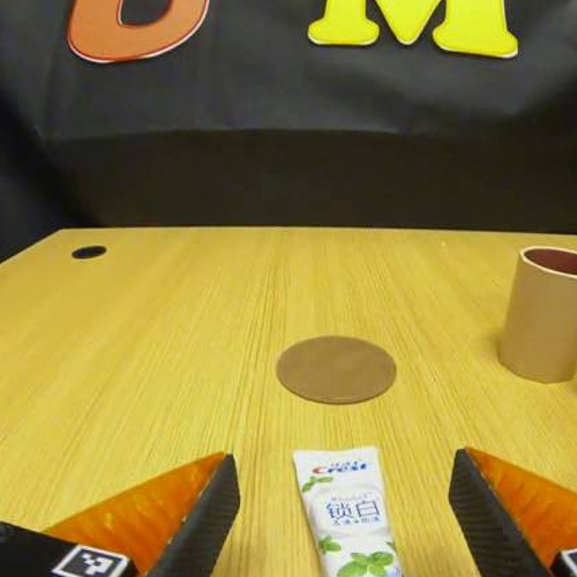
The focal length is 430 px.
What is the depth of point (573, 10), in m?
0.53
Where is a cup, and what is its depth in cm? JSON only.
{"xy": [558, 301], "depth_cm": 27.0}
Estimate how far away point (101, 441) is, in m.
0.21
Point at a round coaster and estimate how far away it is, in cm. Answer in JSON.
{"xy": [336, 368], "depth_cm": 31.0}
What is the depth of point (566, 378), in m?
0.30
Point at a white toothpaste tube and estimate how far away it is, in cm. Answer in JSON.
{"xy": [343, 487], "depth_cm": 18.9}
